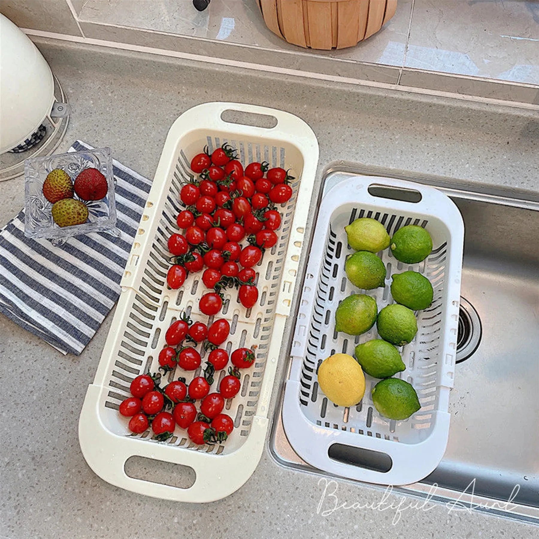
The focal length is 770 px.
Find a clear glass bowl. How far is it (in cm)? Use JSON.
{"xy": [72, 168], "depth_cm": 94.3}
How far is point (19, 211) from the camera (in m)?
0.97
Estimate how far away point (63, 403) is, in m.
0.88
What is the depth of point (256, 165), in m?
0.96
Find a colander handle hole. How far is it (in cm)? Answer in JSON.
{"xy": [360, 458], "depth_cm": 90.2}
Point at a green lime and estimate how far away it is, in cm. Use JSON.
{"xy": [379, 358], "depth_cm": 89.5}
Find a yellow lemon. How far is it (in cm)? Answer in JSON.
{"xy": [342, 379], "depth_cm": 88.0}
